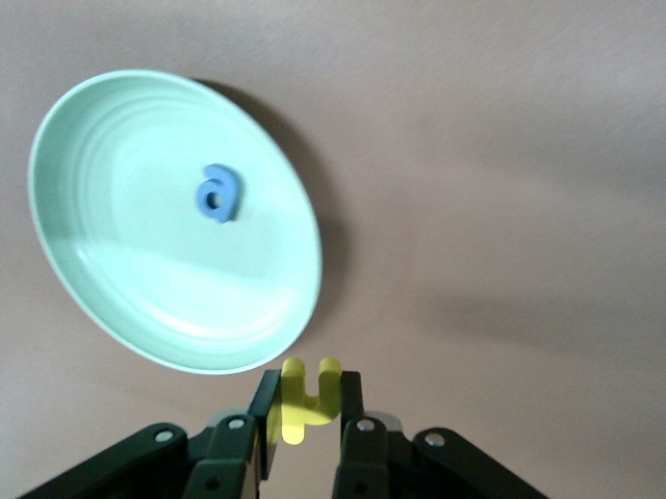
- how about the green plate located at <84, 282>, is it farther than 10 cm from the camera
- yes
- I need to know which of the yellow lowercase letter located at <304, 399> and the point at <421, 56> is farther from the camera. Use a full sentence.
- Of the yellow lowercase letter located at <304, 399> and the point at <421, 56>, the more remote from the camera is the point at <421, 56>.
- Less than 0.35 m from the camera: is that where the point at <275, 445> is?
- yes
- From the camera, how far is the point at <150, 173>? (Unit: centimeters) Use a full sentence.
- The point at <150, 173> appears at a camera distance of 25.9 cm.
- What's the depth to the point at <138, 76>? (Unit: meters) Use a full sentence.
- The camera sees the point at <138, 76> at a depth of 0.209 m.
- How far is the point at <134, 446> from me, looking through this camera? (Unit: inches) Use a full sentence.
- The point at <134, 446> appears at a camera distance of 4.1 in.
